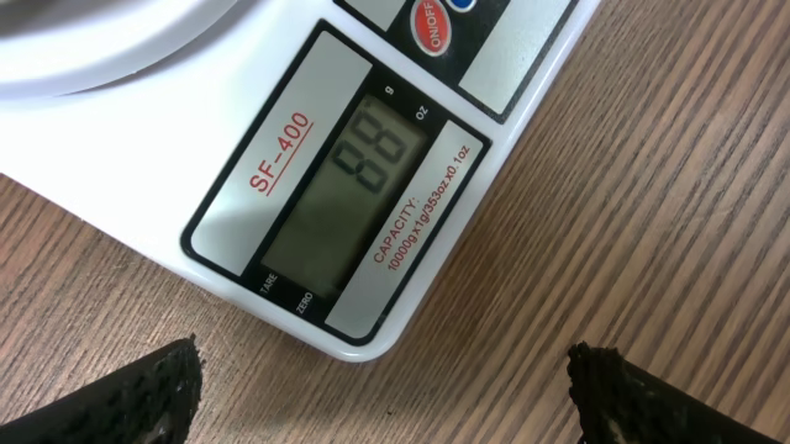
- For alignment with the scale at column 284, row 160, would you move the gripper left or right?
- Left
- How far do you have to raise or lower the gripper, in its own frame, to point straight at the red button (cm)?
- 7.2 centimeters up
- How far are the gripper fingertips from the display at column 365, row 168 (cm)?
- 4.9 centimeters
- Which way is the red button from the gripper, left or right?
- Right
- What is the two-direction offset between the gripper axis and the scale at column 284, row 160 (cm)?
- 2.7 centimeters left; 4.2 centimeters up
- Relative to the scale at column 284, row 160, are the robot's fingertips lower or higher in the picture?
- Lower
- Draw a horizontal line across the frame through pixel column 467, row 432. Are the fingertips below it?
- No
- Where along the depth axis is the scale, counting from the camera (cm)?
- 10.1 centimeters
